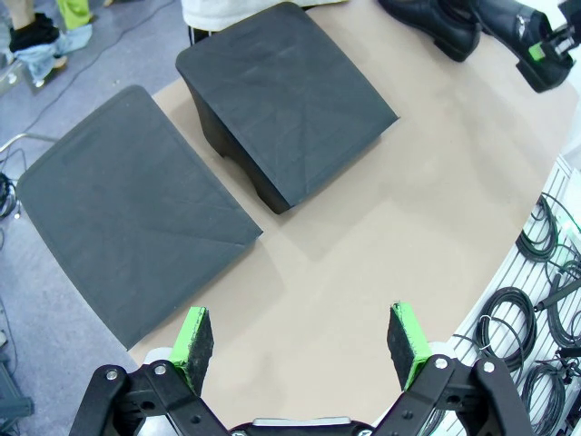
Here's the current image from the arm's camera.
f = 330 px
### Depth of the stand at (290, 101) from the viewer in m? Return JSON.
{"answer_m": 0.410}

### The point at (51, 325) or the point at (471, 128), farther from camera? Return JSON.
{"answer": "point at (51, 325)"}

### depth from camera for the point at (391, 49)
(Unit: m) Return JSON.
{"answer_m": 0.572}

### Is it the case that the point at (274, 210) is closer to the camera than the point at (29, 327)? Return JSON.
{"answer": true}

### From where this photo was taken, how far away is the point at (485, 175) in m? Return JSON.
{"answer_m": 0.504}

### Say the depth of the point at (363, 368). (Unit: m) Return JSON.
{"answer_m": 0.398}

